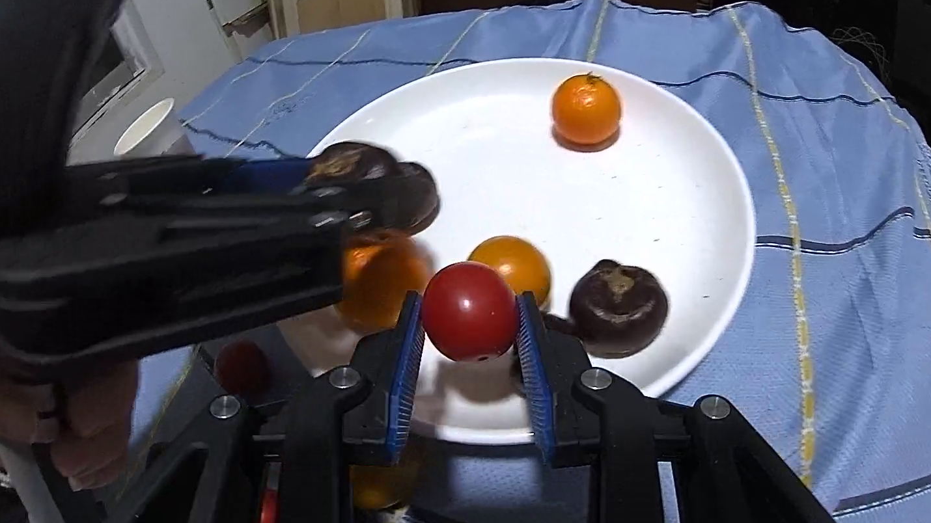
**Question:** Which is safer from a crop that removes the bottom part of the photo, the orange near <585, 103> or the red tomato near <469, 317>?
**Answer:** the orange

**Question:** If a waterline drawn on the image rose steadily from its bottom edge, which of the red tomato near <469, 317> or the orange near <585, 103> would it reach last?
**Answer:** the orange

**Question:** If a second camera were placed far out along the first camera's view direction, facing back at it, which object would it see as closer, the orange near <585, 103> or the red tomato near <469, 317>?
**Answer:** the orange

